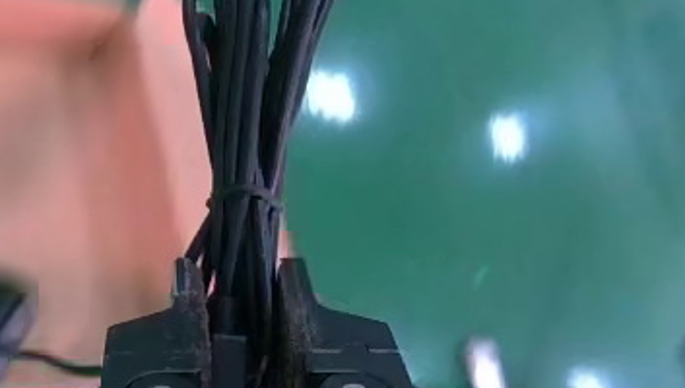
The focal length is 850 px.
how far pixel (x=330, y=381) from pixel (x=90, y=41)
(Unit: meters) Return JSON.
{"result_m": 0.454}
Report the depth value at pixel (x=175, y=94). (Unit: meters) Return JSON.
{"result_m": 0.511}
Is pixel (x=45, y=39) more distant from the camera than 0.2 meters? Return JSON.
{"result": true}
Could you estimate how far pixel (x=90, y=41) is from the camera? (Unit: meters) Return JSON.
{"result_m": 0.525}
